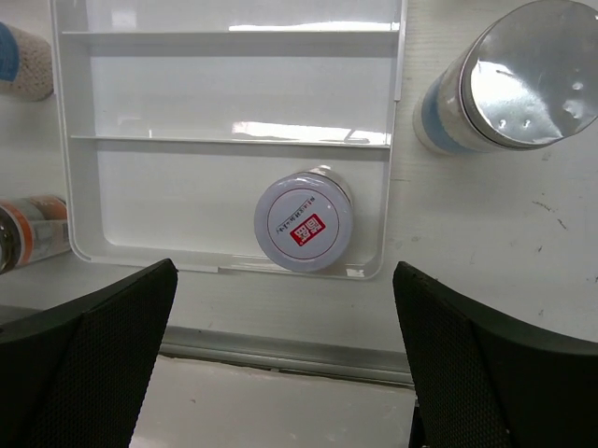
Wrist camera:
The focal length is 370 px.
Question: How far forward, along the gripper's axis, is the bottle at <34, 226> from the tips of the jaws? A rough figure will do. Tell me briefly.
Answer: Approximately 114mm.

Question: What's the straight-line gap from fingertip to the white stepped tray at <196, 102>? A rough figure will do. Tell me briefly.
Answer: Something like 223mm.

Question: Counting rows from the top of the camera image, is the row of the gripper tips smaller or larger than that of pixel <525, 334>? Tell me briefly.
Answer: The row number is smaller for the gripper tips.

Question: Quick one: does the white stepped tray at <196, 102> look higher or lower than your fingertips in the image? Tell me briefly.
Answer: In the image, the white stepped tray at <196, 102> appears higher than the fingertips.

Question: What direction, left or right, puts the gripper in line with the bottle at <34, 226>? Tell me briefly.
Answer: That's left.

